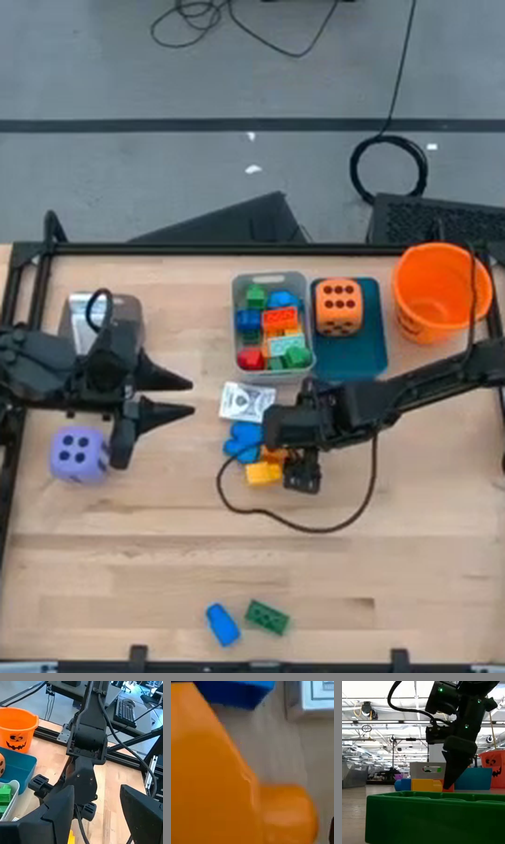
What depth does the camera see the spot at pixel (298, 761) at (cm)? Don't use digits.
Thirteen centimetres
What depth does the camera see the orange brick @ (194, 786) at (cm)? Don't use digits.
Eight centimetres
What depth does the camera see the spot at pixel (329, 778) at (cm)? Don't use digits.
Thirteen centimetres
